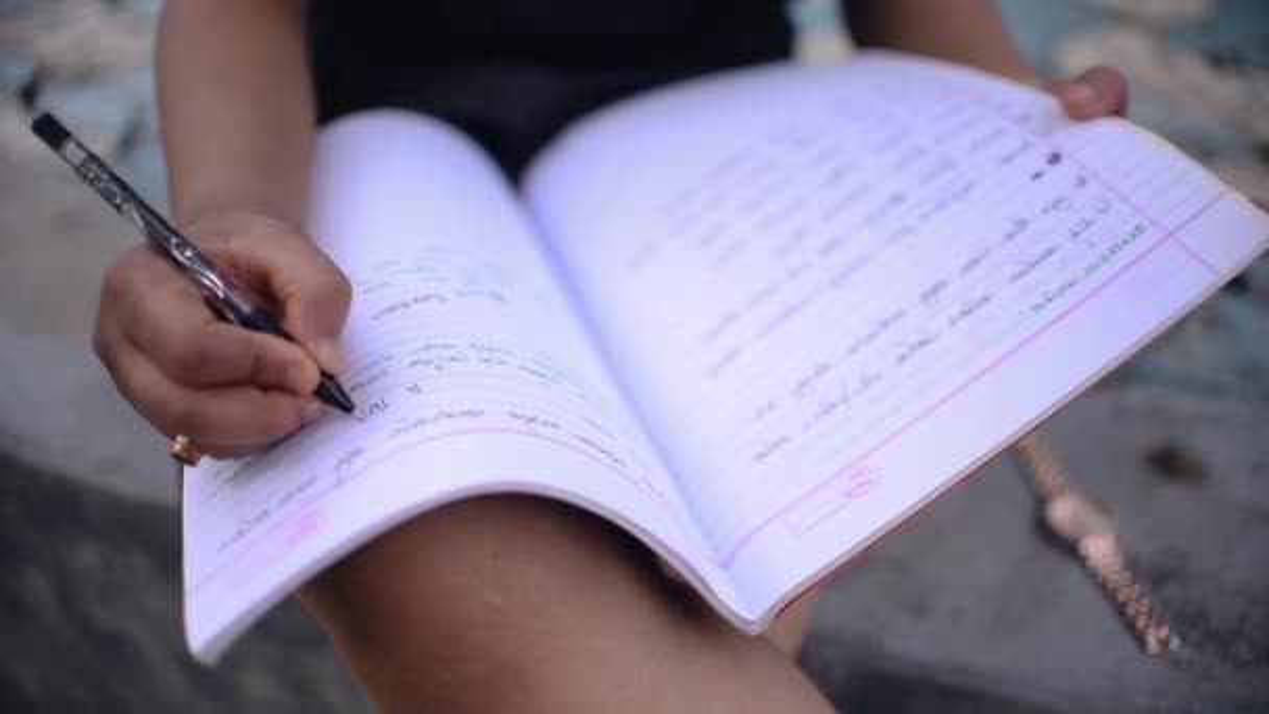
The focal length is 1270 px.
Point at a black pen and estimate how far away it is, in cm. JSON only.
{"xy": [174, 247], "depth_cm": 34.8}
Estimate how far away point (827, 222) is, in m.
0.447
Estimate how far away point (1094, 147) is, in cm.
42.6
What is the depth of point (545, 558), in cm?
34.6
